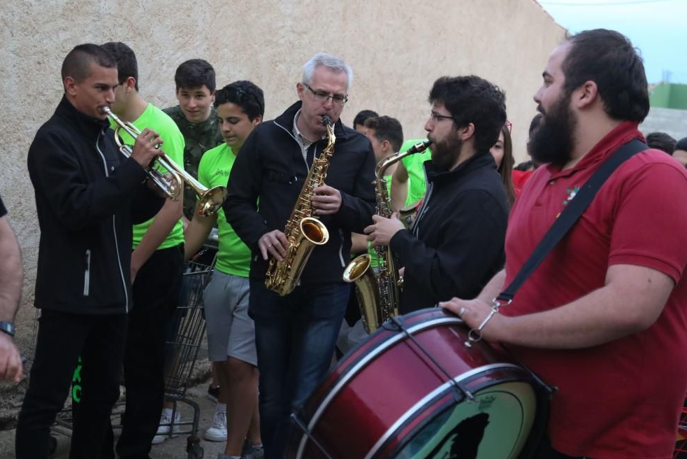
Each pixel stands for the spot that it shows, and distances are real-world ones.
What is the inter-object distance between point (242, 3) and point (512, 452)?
4903 mm

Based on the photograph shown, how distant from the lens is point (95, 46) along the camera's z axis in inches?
152

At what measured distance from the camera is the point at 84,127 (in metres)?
3.74

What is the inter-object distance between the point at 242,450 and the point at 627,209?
3204 mm

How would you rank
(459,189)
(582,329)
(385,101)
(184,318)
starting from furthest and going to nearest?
(385,101) > (184,318) > (459,189) > (582,329)

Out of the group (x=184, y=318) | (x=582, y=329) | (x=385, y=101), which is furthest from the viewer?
(x=385, y=101)

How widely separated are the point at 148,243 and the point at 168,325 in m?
0.63

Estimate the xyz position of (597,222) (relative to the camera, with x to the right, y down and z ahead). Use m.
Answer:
(0.69, -0.02, 2.25)

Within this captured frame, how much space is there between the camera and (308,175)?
403 centimetres

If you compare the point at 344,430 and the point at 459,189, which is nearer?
the point at 344,430

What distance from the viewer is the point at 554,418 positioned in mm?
2352

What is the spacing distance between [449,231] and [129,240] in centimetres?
157

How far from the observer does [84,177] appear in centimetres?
370

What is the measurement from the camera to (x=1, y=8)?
4.57m

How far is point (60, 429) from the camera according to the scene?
185 inches

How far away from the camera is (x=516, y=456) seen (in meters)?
2.48

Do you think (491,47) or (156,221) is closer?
(156,221)

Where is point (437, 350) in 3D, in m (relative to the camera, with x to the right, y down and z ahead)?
(0.26, 0.33, 2.28)

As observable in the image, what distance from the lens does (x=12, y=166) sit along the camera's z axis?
15.5 feet

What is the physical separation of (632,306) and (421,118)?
8125 millimetres

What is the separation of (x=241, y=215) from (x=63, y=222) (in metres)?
0.88

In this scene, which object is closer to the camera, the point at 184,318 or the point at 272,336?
the point at 272,336

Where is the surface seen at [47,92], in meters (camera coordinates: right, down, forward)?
(-1.73, -0.80, 4.86)
